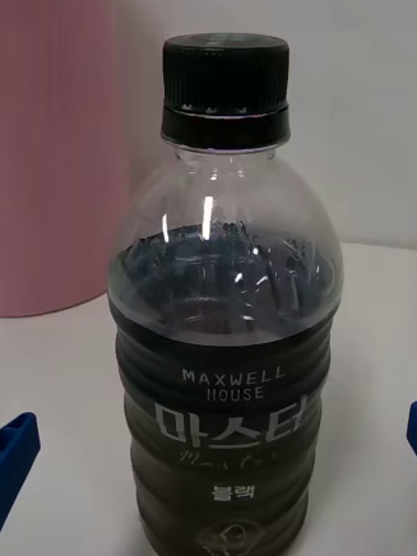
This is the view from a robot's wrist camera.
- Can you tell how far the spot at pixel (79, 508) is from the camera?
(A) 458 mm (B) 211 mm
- (B) 211 mm
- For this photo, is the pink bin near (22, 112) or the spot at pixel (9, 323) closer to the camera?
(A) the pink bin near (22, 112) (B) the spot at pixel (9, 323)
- (A) the pink bin near (22, 112)
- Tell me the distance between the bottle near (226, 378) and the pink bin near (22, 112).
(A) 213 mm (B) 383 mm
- (A) 213 mm
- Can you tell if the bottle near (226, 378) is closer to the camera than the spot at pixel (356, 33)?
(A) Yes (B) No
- (A) Yes
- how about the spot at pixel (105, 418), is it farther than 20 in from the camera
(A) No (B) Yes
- (A) No
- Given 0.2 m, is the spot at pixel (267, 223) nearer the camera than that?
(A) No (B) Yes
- (B) Yes
